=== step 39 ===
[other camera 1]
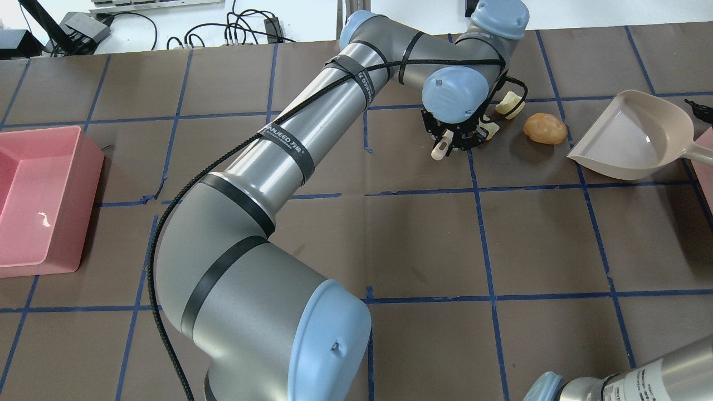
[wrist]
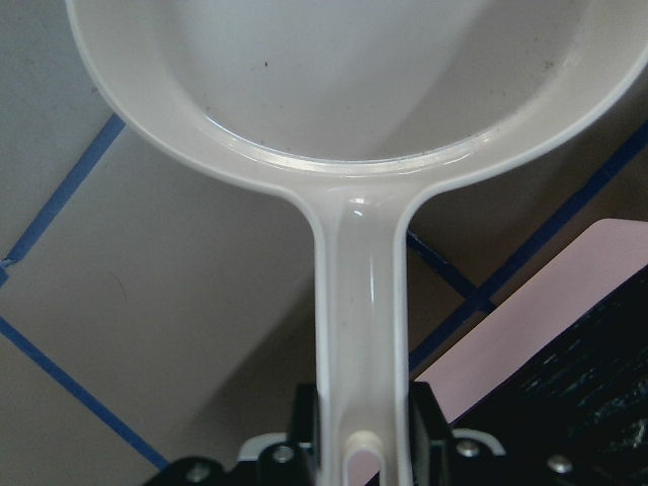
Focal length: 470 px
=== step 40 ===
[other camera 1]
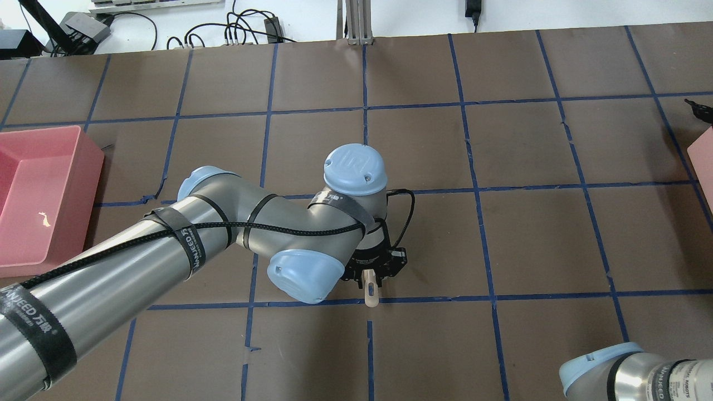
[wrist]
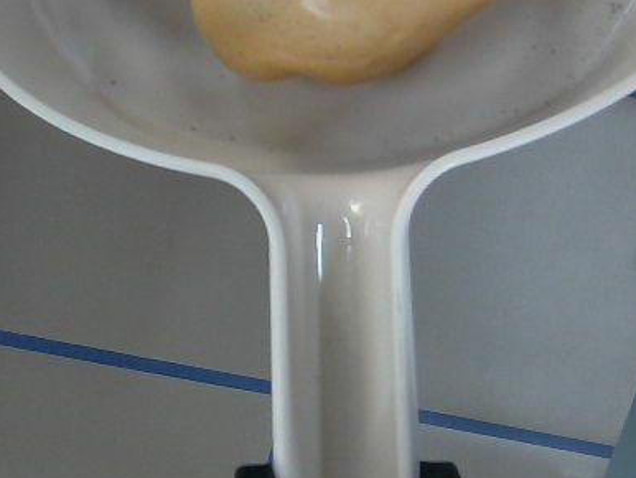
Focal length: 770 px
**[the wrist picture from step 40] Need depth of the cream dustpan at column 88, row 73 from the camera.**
21.6 cm from the camera.

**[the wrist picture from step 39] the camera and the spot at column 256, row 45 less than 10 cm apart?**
no

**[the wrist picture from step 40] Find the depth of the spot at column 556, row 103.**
Estimated at 20.0 cm.

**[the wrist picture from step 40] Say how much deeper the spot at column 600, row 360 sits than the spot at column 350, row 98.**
28.5 cm farther.

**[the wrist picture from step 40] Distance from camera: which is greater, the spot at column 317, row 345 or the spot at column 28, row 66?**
The spot at column 28, row 66 is further away.

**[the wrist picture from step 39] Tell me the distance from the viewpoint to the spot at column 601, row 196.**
26.8 cm.

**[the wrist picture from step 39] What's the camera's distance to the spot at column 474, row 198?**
Looks like 27.6 cm.

